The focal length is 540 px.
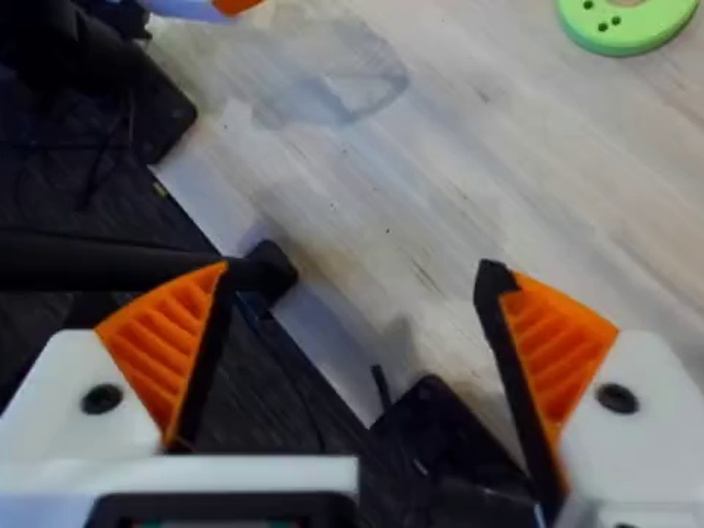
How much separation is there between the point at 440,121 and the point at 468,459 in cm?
24.8

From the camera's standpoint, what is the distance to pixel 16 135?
1.658 metres

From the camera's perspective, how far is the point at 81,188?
157.5 cm

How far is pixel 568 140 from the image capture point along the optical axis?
0.381 metres

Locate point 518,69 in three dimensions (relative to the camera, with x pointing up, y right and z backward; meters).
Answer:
(0.143, 0.122, -0.393)

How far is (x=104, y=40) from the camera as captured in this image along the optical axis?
43.1 cm

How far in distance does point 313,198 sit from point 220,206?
86 mm

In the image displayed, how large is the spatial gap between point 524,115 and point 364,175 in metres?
0.126

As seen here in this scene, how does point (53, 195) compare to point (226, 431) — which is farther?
point (53, 195)

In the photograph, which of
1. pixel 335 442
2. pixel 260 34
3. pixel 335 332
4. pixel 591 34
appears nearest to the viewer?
pixel 591 34

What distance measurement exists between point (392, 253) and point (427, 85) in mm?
132

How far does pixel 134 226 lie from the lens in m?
1.511

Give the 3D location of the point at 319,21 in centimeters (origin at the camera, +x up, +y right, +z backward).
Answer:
(20.3, -2.7, -44.4)

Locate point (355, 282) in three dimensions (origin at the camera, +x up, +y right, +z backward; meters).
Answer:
(-0.014, 0.003, -0.422)

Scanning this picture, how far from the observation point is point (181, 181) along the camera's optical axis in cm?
47.5

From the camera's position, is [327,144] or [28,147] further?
[28,147]

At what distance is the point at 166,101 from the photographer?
474 millimetres

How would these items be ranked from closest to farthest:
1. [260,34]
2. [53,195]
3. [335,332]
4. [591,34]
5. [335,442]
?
1. [591,34]
2. [335,332]
3. [260,34]
4. [335,442]
5. [53,195]

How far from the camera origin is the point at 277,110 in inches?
17.74

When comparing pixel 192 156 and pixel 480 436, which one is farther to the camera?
pixel 192 156

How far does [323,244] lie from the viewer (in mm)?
431

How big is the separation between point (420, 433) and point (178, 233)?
48.07 inches

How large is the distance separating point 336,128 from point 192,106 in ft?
0.448
